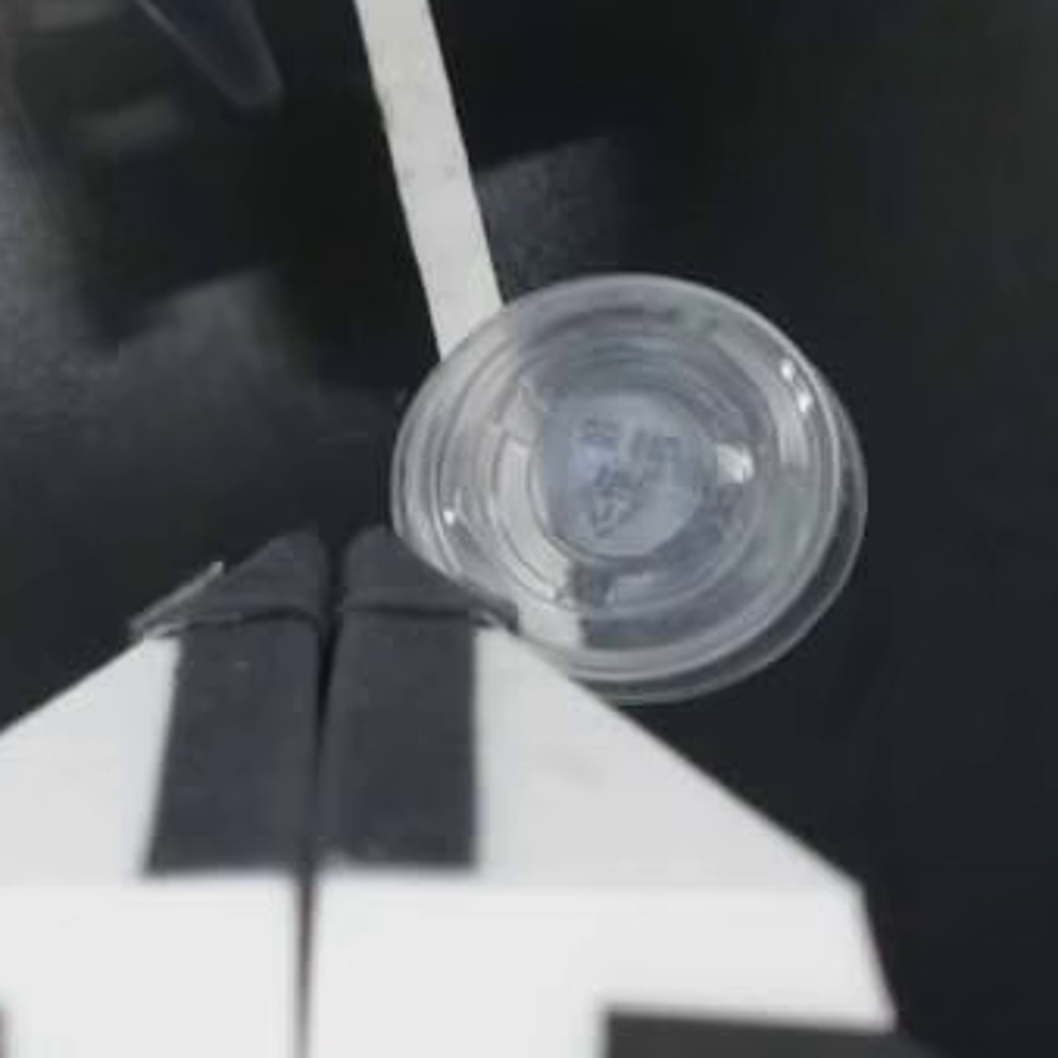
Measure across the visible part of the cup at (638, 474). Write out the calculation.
True span ≈ 5.0 cm
Opposite edges: (467, 341), (821, 617)
Span in pixels = √((821 - 467)² + (617 - 341)²) = 449 px
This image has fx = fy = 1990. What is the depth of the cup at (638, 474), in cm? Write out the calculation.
Depth = focal length × true span / span in pixels = 1990 × 5.0 / 449 = 22.2 cm
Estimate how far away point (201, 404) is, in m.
0.255
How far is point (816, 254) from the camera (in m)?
0.238
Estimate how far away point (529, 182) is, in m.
0.251
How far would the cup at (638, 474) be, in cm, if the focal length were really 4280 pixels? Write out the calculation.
Depth = focal length × true span / span in pixels = 4280 × 5.0 / 449 = 47.7 cm
